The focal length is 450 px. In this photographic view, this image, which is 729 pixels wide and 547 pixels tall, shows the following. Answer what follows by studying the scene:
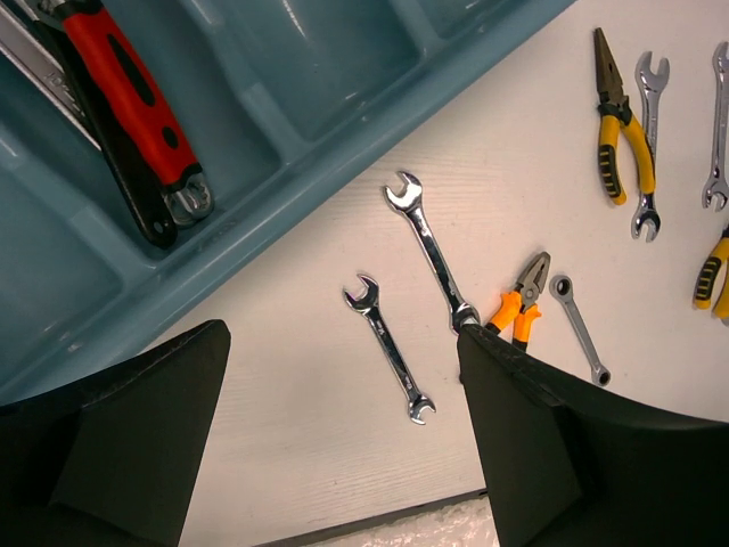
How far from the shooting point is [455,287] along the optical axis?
39.0cm

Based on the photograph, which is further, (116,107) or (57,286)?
(57,286)

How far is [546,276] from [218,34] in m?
0.329

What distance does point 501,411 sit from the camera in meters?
0.108

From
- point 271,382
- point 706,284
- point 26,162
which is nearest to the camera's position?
point 26,162

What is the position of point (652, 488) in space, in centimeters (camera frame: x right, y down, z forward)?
(3.7, 2.6, 5.6)

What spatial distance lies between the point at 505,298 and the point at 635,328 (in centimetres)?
17.9

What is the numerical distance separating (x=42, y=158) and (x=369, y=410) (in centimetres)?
28.9

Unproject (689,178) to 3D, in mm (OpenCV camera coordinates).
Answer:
(350, -109, 467)

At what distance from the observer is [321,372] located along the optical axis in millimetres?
362

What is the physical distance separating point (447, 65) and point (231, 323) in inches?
8.99

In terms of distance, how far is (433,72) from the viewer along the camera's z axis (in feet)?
0.873

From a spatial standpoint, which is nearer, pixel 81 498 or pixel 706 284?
pixel 81 498

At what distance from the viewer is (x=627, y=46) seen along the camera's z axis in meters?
0.416

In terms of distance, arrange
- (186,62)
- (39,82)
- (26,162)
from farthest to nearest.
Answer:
(186,62), (39,82), (26,162)

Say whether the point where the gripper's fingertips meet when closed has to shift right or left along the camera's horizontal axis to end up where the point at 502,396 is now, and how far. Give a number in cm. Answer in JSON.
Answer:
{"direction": "right", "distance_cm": 4.0}

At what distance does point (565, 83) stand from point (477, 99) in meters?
0.095

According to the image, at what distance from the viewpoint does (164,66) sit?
27.3cm

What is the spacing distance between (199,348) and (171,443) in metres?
0.027

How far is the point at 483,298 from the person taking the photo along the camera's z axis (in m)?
0.403

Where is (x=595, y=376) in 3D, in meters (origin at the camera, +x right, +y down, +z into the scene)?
(0.245, 0.100, 0.460)

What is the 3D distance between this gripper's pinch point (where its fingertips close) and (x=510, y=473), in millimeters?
68

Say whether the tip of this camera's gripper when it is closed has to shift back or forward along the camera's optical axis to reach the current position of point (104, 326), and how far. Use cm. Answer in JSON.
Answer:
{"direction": "forward", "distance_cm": 8.4}

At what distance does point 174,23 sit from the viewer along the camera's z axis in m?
0.250

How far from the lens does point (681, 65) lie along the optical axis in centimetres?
44.1

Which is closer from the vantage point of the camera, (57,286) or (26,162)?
(26,162)

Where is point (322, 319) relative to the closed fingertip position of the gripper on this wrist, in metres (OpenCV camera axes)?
(-0.024, 0.014, 0.206)
